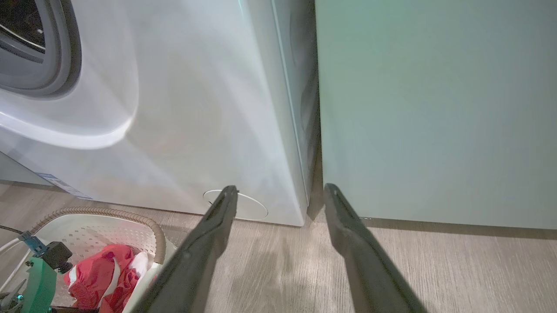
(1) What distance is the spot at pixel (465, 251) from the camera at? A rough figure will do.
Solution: ~33 centimetres.
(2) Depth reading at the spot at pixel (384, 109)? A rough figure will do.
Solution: ~16 centimetres.
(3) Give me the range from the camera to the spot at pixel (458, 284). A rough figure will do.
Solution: ~31 centimetres.
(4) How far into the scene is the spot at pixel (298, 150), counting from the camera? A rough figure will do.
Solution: ~25 centimetres.
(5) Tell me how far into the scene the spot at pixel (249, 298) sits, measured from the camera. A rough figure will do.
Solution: ~35 centimetres.
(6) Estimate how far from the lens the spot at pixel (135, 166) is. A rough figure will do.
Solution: ~31 centimetres.
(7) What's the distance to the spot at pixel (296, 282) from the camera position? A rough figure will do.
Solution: ~35 centimetres.
